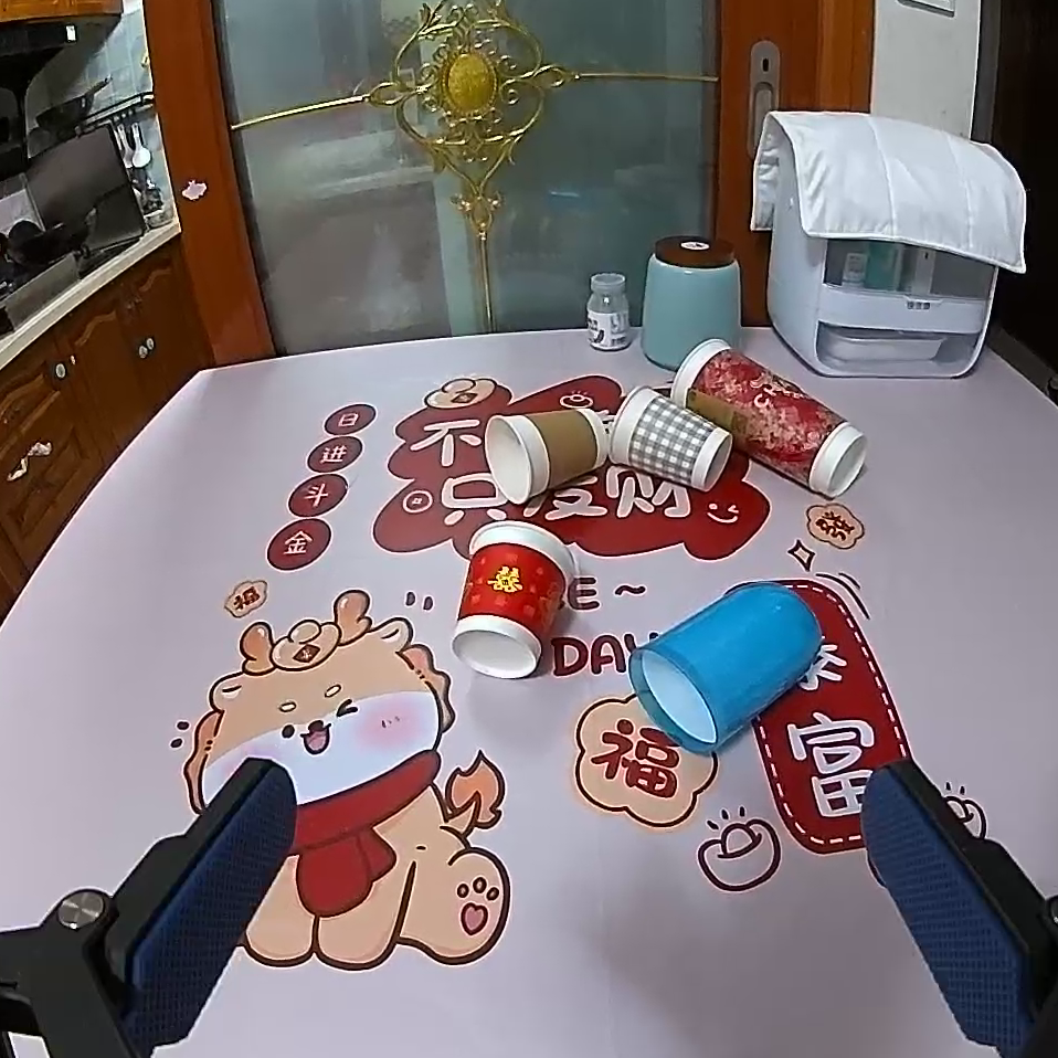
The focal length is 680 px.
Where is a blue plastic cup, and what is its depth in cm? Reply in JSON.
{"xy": [727, 663], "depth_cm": 35.9}
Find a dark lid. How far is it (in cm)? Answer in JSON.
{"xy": [695, 253], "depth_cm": 66.9}
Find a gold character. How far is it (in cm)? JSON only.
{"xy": [507, 581], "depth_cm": 41.0}
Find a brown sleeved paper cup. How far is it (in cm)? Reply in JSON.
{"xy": [545, 453], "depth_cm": 53.2}
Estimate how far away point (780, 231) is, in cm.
69.7
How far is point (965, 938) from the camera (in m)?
0.07
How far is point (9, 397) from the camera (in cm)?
113.5
